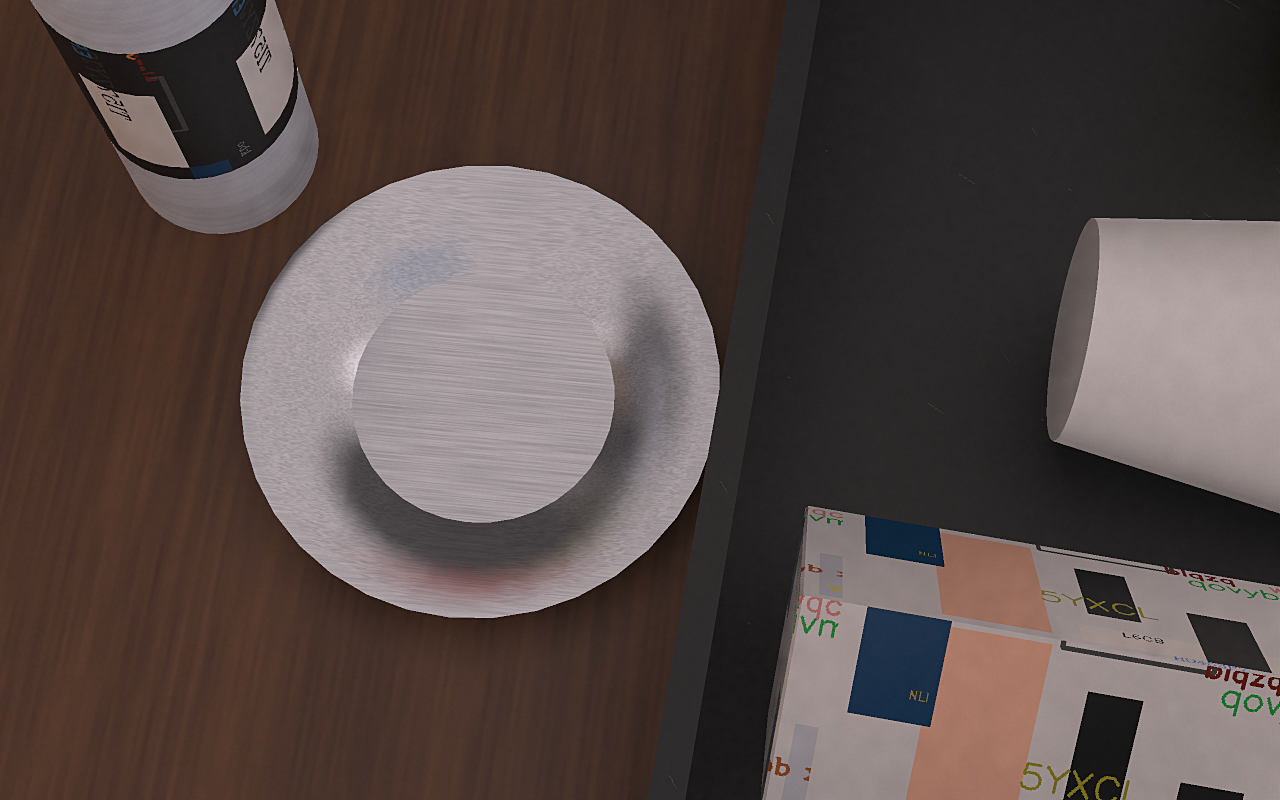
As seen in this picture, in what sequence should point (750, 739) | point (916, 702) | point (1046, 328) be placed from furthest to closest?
1. point (1046, 328)
2. point (750, 739)
3. point (916, 702)

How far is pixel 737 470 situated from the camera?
1.676 ft

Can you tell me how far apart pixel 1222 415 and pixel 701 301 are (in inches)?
6.18

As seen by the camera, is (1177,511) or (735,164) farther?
(735,164)

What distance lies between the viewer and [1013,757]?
48.5 cm

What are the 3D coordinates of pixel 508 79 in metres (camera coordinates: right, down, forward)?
(-0.042, -0.103, 0.631)

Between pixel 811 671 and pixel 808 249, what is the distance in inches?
6.65

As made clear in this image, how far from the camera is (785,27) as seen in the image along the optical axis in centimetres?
55.3

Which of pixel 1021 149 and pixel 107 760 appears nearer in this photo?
pixel 107 760

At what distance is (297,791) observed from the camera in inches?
21.97

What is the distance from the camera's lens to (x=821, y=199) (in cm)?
61.4

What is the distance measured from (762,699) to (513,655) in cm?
7.3

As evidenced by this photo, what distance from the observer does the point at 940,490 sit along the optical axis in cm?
58.4

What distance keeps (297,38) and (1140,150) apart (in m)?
0.272

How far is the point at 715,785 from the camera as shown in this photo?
55.6cm

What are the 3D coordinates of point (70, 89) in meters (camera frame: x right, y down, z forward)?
(-0.183, -0.100, 0.630)

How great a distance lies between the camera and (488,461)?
0.586 m
